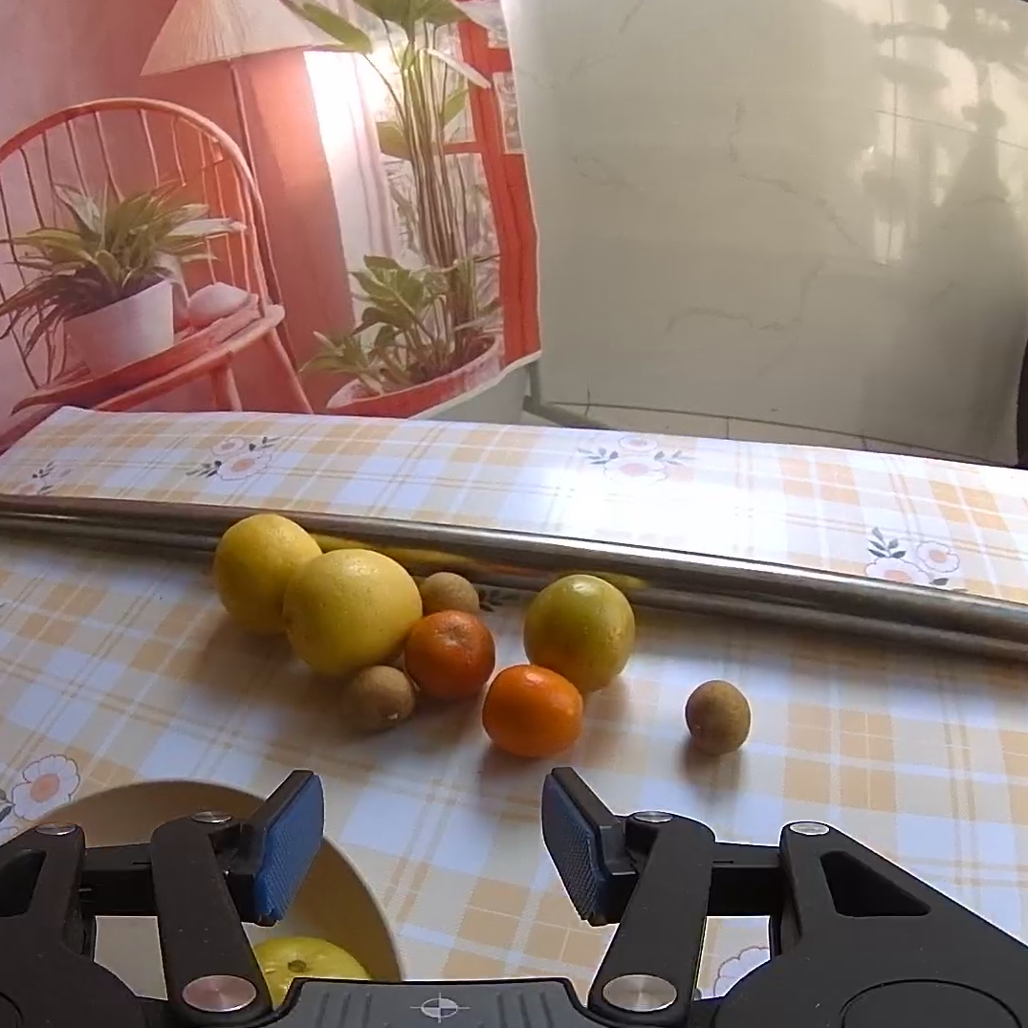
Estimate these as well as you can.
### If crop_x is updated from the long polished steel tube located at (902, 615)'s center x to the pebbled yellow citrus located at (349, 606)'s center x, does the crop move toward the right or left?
left

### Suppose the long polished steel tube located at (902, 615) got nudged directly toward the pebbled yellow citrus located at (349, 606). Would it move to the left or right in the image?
left

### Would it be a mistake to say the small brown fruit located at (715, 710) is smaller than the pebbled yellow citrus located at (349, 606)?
no

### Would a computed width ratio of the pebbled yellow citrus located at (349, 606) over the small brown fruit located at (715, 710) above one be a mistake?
no

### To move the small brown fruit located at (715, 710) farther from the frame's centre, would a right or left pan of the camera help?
left

